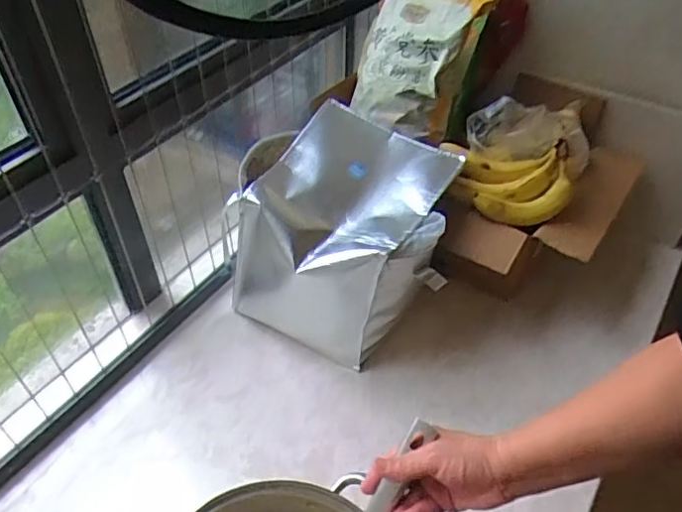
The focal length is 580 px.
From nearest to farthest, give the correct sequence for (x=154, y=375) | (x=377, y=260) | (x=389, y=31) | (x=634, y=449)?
(x=634, y=449), (x=377, y=260), (x=154, y=375), (x=389, y=31)

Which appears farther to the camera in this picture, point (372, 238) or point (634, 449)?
point (372, 238)

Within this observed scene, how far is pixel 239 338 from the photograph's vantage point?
1.046 m

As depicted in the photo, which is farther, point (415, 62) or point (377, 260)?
point (415, 62)

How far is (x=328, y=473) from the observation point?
876mm

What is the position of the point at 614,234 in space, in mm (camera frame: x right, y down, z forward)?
(517, -40, 1107)

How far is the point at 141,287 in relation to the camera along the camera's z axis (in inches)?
38.75

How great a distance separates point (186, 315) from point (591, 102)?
0.866 metres

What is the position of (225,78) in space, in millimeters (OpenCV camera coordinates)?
(-203, -310, 1003)

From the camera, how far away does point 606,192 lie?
1.061 metres

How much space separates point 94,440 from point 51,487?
0.090 metres

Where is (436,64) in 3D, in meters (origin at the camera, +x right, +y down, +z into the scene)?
(0.166, -0.335, 1.010)

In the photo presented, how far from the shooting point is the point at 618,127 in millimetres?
1116

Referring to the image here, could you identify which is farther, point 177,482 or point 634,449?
point 177,482

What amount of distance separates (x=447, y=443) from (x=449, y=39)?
707 mm

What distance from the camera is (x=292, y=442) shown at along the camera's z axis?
92.7 cm

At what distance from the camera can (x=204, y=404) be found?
97.1 centimetres

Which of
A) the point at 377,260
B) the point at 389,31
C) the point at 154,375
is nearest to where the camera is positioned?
the point at 377,260

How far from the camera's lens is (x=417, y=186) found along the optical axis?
3.152ft

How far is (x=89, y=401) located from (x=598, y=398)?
30.47 inches

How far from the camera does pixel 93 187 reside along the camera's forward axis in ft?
2.629

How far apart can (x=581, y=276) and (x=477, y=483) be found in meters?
0.710

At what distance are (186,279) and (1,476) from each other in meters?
0.436
